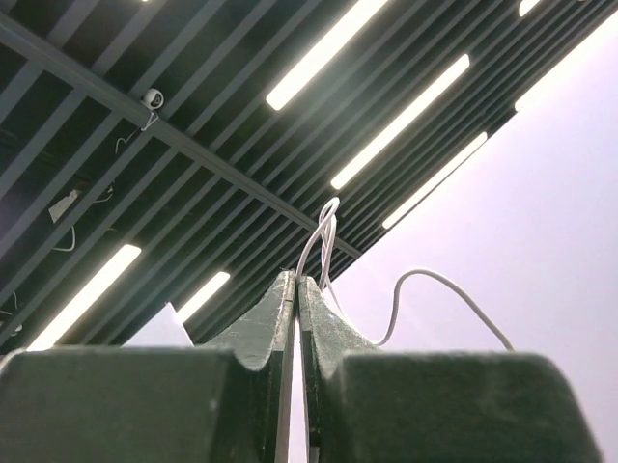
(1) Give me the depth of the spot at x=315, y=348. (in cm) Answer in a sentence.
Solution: I'd say 7.6 centimeters.
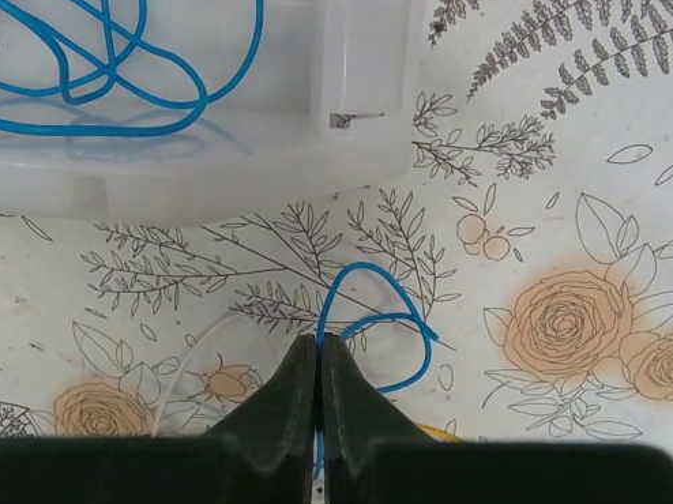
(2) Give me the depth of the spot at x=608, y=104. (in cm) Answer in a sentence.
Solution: I'd say 15.4 centimeters.
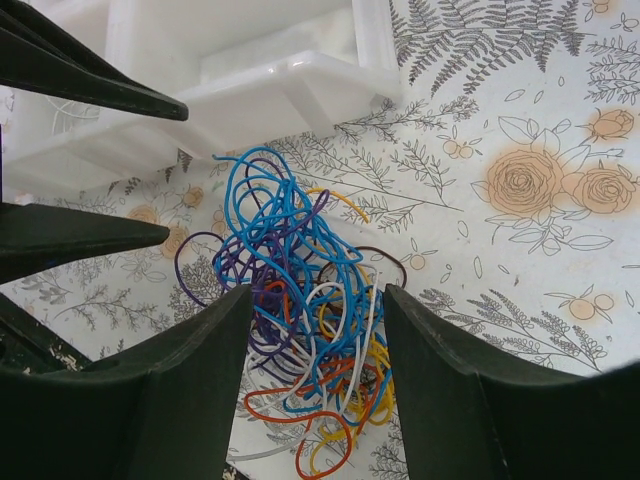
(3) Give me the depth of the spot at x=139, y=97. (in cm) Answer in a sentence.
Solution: I'd say 15.2 centimeters.
